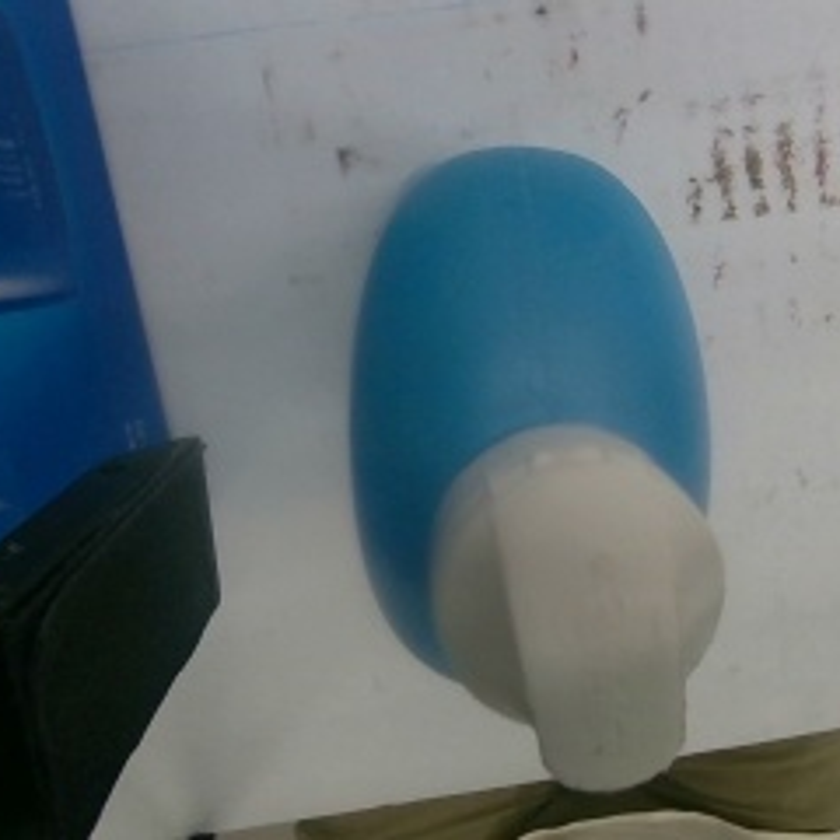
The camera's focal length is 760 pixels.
the white cap - width: 34 mm
